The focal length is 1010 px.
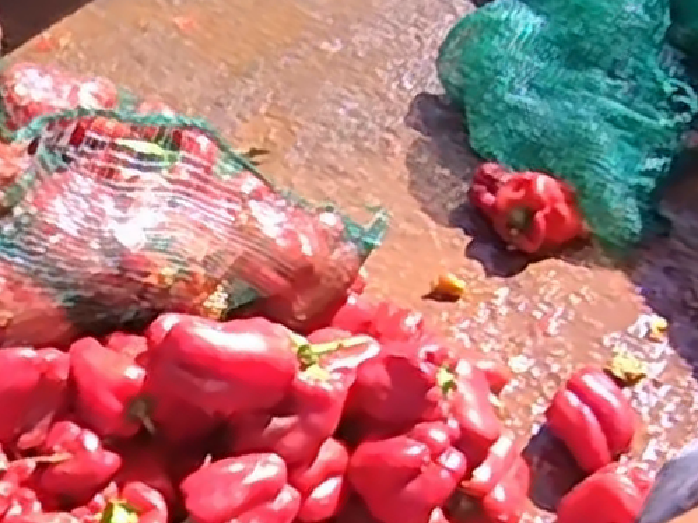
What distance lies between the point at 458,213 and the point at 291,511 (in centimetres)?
55.5

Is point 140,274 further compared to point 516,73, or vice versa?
point 516,73

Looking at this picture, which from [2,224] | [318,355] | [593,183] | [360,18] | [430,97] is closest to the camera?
[2,224]

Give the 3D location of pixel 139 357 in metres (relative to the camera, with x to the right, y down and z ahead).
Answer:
(-0.161, 0.074, 0.783)

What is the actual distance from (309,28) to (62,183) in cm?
86.6

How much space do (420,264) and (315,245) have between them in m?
0.268

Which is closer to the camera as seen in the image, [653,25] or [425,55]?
[653,25]

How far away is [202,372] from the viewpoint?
761 mm

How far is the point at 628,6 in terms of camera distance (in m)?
1.289

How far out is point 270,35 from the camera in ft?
5.207

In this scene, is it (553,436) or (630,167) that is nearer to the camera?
(553,436)

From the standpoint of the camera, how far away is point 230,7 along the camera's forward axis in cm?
166.7

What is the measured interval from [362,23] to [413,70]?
7.26 inches

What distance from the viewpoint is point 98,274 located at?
0.793 metres

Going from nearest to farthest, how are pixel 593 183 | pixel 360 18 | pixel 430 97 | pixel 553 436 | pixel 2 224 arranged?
1. pixel 2 224
2. pixel 553 436
3. pixel 593 183
4. pixel 430 97
5. pixel 360 18

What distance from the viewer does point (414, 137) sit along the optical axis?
138.2 centimetres

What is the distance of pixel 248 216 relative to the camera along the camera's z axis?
883 mm

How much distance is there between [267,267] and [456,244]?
15.29 inches

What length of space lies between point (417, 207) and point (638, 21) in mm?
376

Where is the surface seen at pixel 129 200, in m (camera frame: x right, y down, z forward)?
(-0.180, -0.050, 0.832)

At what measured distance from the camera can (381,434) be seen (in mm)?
877

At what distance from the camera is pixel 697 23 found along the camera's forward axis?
4.362ft

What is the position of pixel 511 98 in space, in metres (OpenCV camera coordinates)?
(0.201, -0.202, 1.244)
